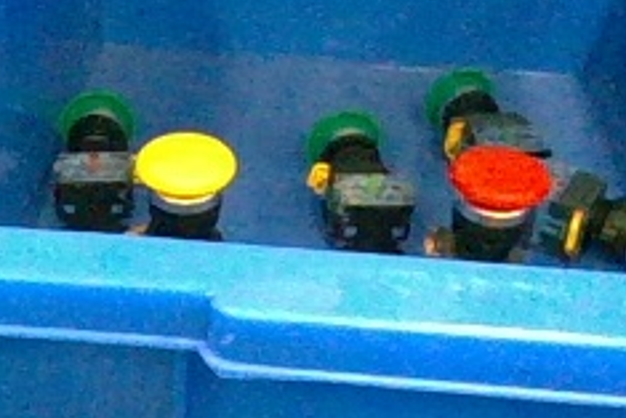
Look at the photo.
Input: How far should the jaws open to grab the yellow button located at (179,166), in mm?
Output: 41 mm.
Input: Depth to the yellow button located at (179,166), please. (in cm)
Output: 44.3 cm.
